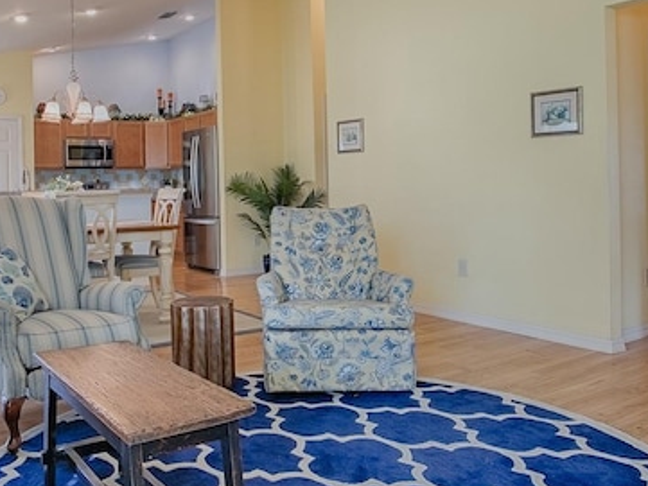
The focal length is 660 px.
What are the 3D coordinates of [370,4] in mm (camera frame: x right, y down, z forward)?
(394, -2055, 5658)

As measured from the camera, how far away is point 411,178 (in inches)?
214

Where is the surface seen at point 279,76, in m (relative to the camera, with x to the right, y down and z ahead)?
(-0.53, -1.93, 7.56)

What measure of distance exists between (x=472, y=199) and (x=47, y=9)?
4337mm

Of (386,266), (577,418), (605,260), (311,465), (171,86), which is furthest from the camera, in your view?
(171,86)

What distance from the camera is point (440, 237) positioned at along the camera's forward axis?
5.24 m

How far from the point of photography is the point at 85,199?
499 centimetres

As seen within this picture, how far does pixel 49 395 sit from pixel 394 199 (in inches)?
150

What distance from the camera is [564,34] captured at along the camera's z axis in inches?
170

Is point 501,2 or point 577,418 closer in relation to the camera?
point 577,418

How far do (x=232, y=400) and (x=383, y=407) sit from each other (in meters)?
1.51

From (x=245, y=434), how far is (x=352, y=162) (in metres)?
3.61

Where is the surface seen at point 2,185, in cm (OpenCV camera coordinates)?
(-421, -75, 832)

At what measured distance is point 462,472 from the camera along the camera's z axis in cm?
250

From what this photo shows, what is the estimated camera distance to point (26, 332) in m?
2.63

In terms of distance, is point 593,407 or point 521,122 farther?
point 521,122

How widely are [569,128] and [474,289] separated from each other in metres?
1.35

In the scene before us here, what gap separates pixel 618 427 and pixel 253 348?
2.14 meters

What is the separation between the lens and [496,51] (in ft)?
15.4

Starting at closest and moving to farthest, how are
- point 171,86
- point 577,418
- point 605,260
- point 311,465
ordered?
point 311,465
point 577,418
point 605,260
point 171,86

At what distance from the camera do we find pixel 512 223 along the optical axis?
4710 mm

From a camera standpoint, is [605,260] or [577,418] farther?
[605,260]

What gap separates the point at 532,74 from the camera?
14.8 ft
